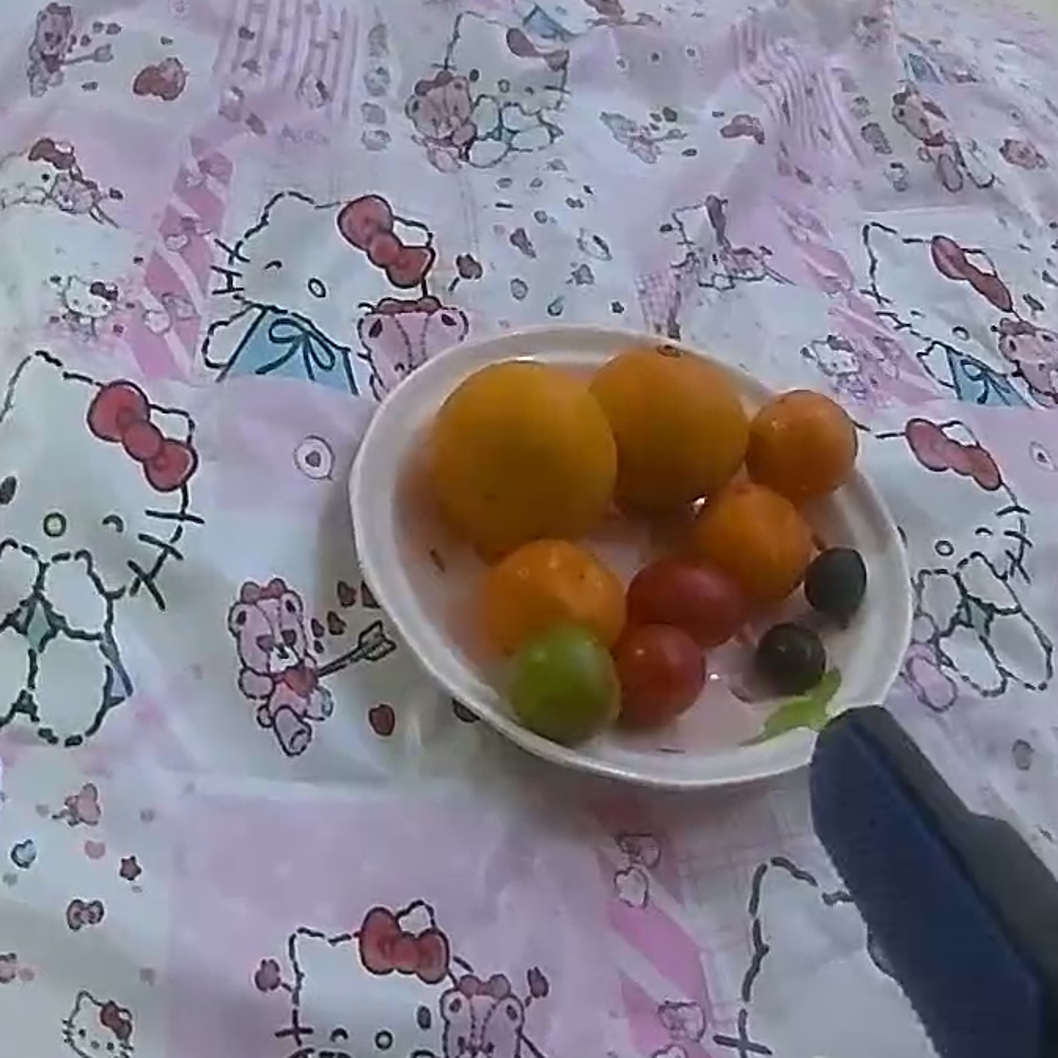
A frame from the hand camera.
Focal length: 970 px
Q: Need depth of the bedsheet located at (552, 181) from the camera. Use mm.
A: 453
Q: Of the green fruit located at (565, 675) and the white plate located at (378, 508), which lies nearer to the camera?
A: green fruit
Q: How much is the width of the green fruit located at (565, 675)? Use mm.
A: 31
